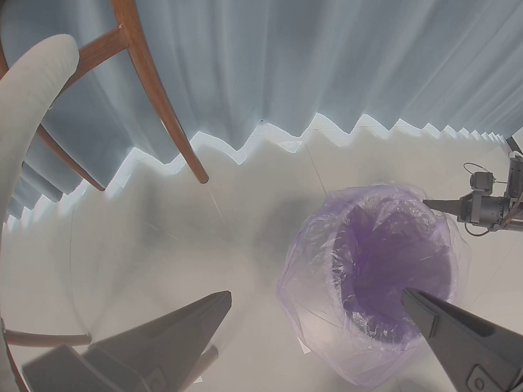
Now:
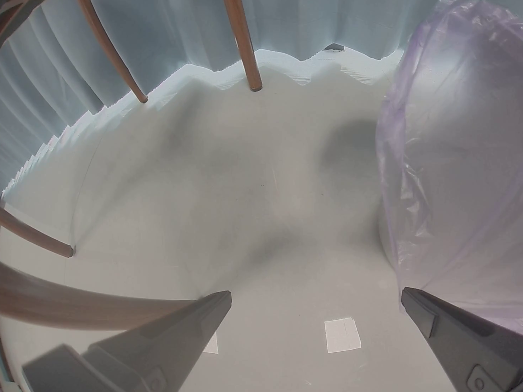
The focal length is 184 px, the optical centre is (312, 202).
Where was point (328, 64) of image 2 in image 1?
[259, 141]
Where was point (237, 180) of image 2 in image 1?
[210, 267]
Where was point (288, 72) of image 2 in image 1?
[226, 156]
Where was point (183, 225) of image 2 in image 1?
[183, 304]
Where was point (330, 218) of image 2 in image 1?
[275, 282]
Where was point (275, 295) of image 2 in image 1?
[254, 333]
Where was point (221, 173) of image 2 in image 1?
[198, 263]
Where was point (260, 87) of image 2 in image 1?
[206, 180]
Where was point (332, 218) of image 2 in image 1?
[276, 282]
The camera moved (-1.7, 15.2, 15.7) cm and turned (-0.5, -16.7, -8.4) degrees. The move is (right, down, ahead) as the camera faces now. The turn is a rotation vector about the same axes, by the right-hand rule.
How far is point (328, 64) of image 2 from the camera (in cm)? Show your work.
In image 1: (259, 141)
Lens distortion: too large to triangulate
Estimated depth: about 40.4 cm
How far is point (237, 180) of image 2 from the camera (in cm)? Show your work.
In image 1: (210, 267)
Lens distortion: too large to triangulate
Estimated depth: about 27.4 cm
